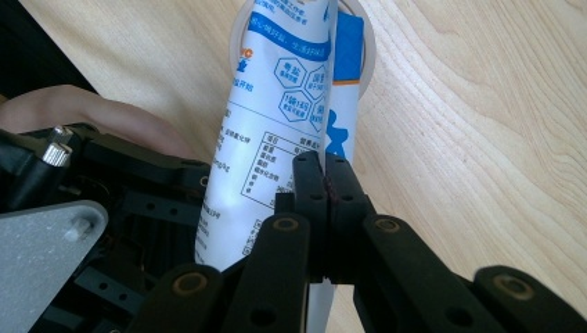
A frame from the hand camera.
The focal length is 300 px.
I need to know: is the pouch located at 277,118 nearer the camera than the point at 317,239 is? No.
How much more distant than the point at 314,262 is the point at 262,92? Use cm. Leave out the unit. 4.3
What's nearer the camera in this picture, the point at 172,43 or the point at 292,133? point at 292,133
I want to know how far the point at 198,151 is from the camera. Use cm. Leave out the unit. 25.6
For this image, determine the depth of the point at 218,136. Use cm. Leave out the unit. 25.5
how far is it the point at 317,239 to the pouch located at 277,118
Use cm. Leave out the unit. 6.3
